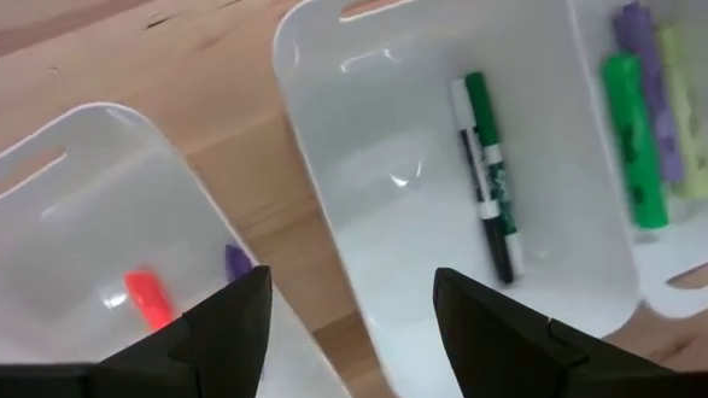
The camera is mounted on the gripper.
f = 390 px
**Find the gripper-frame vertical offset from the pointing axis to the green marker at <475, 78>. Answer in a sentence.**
Shift 5.5 cm up.

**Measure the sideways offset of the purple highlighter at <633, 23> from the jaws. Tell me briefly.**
Looks like 18.8 cm to the right.

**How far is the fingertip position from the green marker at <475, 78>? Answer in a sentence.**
It measures 19.0 cm.

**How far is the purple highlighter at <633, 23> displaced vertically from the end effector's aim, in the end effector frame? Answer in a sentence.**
You need 8.9 cm up.

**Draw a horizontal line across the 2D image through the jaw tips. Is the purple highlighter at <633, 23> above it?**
Yes.

